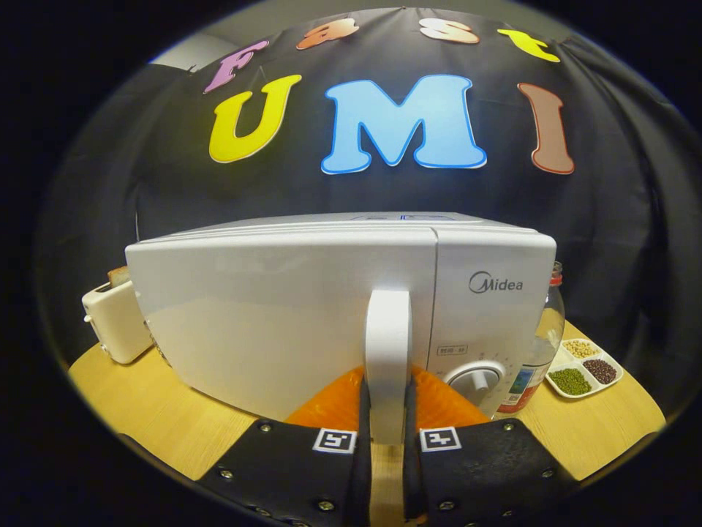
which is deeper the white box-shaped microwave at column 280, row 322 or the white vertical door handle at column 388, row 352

The white box-shaped microwave sits farther back.

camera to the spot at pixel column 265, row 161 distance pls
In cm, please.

It's roughly 53.4cm from the lens.

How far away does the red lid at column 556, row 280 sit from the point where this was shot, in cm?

12.6cm or so.

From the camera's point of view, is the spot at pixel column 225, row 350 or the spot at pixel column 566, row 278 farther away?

It's the spot at pixel column 566, row 278.

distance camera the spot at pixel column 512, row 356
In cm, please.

Roughly 11.3cm from the viewpoint.

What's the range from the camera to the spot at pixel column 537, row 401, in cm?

Roughly 17.9cm.

